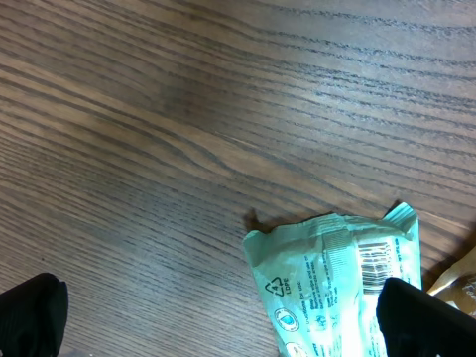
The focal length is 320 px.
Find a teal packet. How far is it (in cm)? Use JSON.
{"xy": [324, 261], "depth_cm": 14.6}
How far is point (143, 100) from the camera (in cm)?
15.6
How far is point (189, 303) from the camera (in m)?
0.186
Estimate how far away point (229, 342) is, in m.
0.190
